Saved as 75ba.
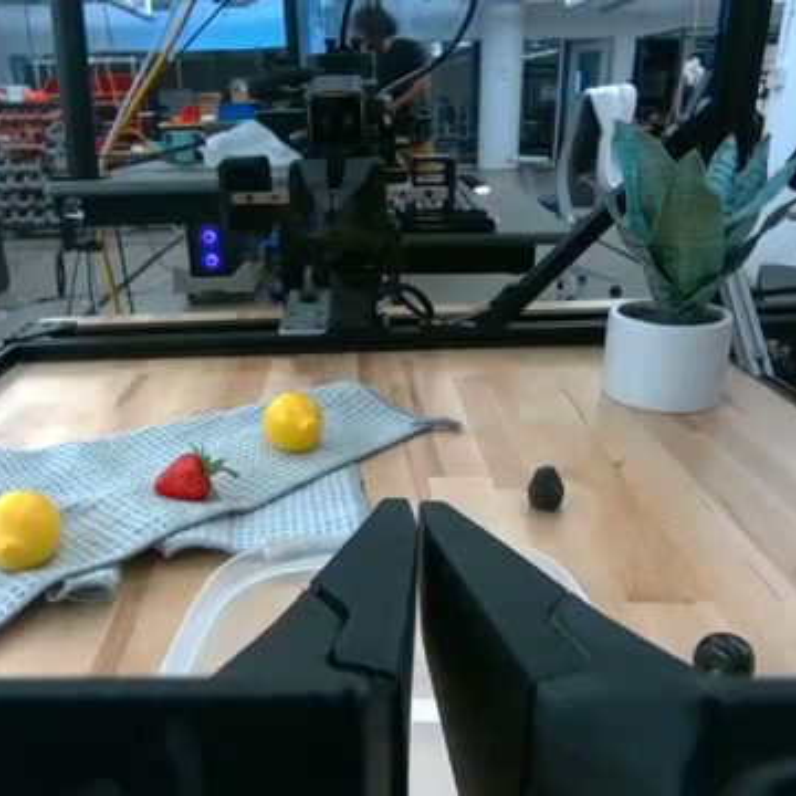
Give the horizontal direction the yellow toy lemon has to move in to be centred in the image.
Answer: Right.
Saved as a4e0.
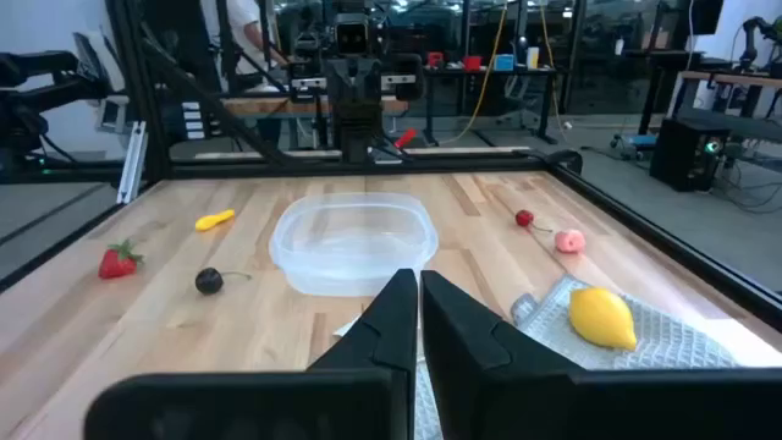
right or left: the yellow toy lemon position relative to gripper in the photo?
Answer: Right.
